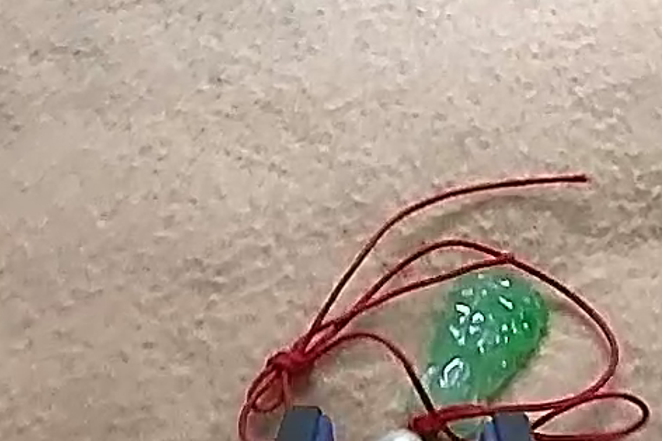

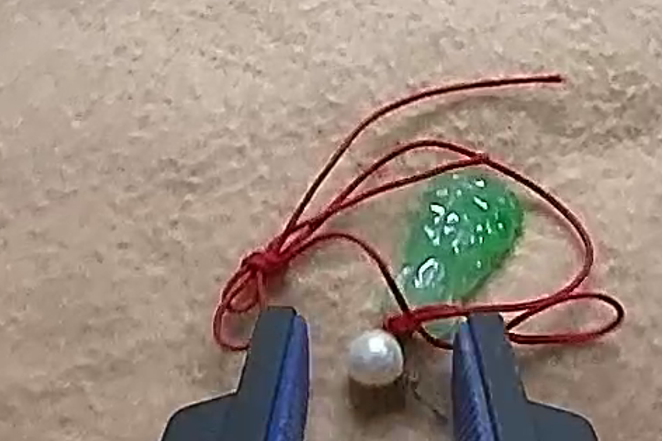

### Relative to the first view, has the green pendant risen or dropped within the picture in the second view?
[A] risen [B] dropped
[A] risen

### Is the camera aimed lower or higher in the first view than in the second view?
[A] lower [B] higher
[B] higher

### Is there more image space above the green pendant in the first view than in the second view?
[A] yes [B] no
[A] yes

